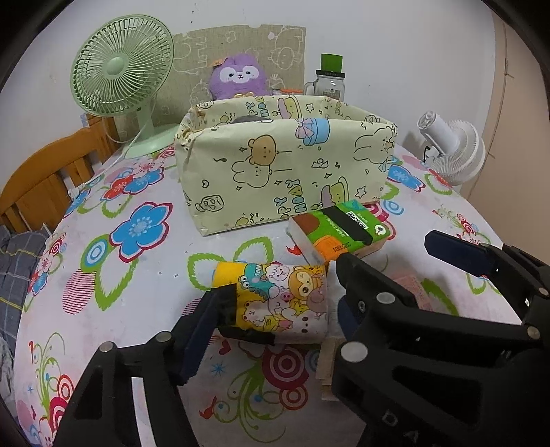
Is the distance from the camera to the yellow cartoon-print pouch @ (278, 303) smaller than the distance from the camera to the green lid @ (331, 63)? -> yes
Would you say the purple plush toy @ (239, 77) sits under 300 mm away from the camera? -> no
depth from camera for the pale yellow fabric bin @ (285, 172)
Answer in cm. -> 15.9
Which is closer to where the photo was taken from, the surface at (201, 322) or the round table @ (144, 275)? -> surface at (201, 322)
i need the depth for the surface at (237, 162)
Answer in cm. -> 14.2
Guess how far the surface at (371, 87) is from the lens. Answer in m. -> 0.507
